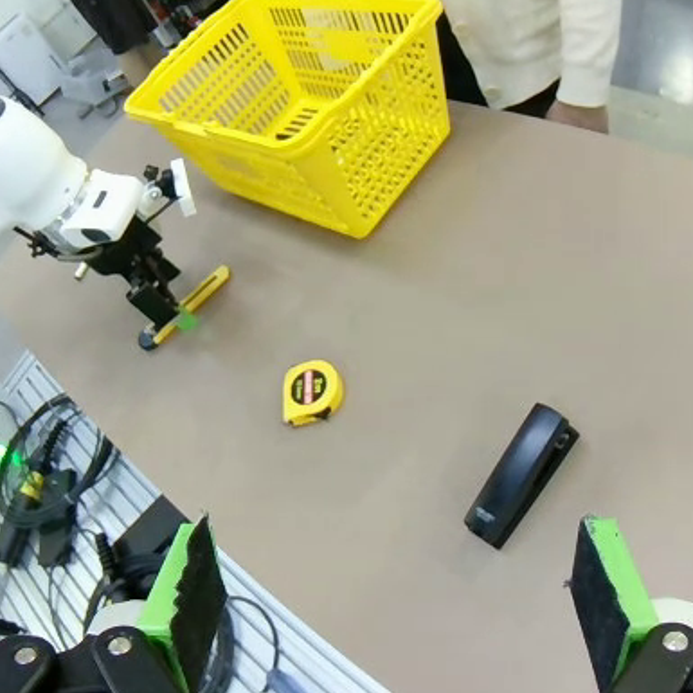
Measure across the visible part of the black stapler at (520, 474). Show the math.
True span ~ 11.3 cm
Edge pixels: (480, 535), (561, 414)
Span in the image = sqrt((561 - 480)**2 + (535 - 414)**2) = 146 px
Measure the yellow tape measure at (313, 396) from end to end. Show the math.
True span ~ 6.2 cm
Edge pixels: (313, 360), (313, 422)
Span in the image = 422 - 360 = 62 px
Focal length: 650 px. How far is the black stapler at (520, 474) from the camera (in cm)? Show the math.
Depth = focal length * true span / span in the image = 650 * 11.3 / 146 = 50.3 cm
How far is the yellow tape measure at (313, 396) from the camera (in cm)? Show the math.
Depth = focal length * true span / span in the image = 650 * 6.2 / 62 = 65.0 cm
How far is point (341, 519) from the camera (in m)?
0.569
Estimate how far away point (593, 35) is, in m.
0.727
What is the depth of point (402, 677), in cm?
47.4
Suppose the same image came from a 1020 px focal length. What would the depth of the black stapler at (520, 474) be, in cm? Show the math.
Depth = focal length * true span / span in the image = 1020 * 11.3 / 146 = 78.9 cm
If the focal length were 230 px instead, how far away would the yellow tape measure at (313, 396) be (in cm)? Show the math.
Depth = focal length * true span / span in the image = 230 * 6.2 / 62 = 23.0 cm
